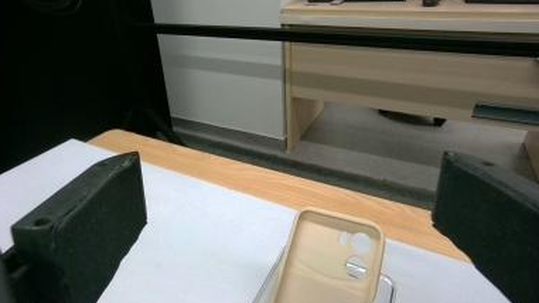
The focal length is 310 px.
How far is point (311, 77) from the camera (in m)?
1.463
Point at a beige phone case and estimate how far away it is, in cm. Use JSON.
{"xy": [335, 239], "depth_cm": 27.8}
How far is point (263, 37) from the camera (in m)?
1.111
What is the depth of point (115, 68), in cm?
155.3
